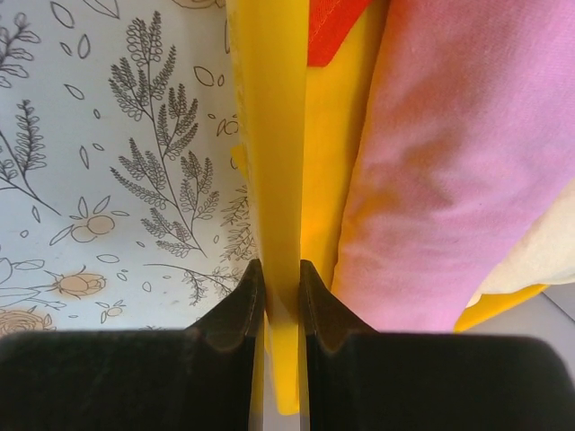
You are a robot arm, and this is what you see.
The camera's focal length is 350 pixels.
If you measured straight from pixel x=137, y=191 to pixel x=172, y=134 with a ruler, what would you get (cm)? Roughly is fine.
3 cm
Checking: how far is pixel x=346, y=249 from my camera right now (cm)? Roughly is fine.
19 cm
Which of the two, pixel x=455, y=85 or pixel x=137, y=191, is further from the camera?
pixel x=137, y=191
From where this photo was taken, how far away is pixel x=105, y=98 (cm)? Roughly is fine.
11 cm
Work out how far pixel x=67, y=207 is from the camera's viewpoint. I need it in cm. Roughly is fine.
13 cm
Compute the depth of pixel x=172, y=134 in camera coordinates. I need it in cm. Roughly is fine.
13 cm
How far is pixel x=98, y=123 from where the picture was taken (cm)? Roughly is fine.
12 cm
